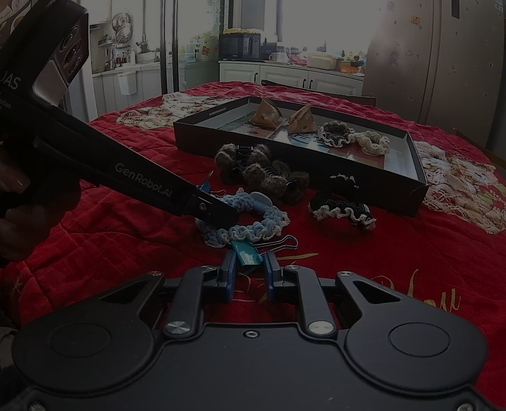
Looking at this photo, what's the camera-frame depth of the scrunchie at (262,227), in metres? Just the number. 0.173
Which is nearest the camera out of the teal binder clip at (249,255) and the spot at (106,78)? teal binder clip at (249,255)
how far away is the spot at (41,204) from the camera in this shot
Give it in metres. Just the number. 0.089
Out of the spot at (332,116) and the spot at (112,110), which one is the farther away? spot at (112,110)
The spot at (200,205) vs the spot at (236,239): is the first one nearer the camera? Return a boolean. true
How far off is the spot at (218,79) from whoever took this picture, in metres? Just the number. 2.201
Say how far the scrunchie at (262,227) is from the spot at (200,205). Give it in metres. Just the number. 0.054
